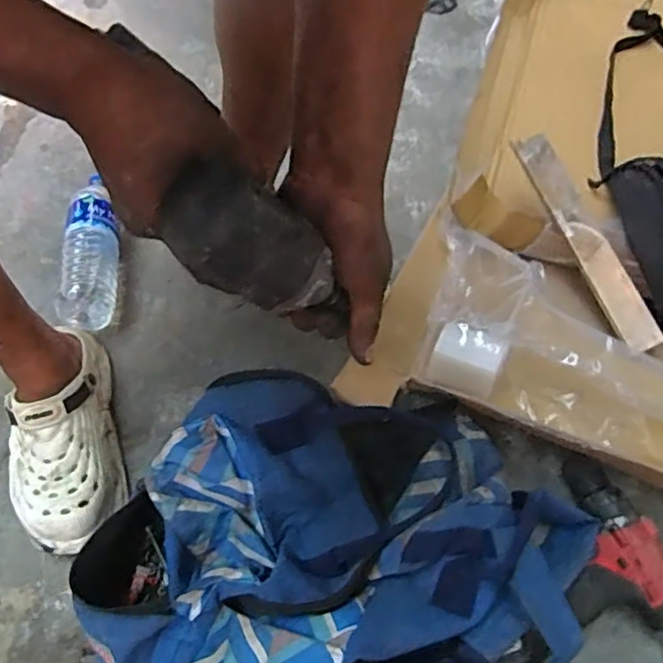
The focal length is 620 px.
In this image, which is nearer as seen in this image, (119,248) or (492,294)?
(492,294)

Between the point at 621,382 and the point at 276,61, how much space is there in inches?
19.36

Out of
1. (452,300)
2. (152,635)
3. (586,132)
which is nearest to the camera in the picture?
(152,635)

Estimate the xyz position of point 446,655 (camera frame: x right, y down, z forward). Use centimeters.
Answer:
(10.6, 30.2, 55.9)

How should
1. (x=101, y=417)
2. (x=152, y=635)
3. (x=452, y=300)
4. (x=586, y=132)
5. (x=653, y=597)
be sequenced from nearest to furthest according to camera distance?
(x=152, y=635)
(x=653, y=597)
(x=101, y=417)
(x=452, y=300)
(x=586, y=132)

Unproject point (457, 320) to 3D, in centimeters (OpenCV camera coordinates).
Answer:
(15.1, -1.0, 78.6)

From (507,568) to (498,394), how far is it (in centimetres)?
25.4

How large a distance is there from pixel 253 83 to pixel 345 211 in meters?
0.225

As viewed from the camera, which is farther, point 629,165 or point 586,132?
point 586,132

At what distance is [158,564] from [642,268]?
26.97 inches

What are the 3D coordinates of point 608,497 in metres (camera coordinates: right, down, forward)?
(0.294, 0.180, 0.683)

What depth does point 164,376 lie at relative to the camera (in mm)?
807

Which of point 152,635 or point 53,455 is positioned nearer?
point 152,635

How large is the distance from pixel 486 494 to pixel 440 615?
0.400ft

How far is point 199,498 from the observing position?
2.023 ft

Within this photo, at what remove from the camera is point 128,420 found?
2.534 ft

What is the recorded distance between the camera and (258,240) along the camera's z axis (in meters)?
0.358

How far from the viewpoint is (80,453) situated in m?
0.669

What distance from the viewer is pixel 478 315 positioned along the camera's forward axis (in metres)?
0.778

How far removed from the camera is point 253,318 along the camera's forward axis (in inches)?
33.21

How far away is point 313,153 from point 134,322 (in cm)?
50.6

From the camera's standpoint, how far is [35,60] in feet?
1.151

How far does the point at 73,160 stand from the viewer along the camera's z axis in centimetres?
102.6
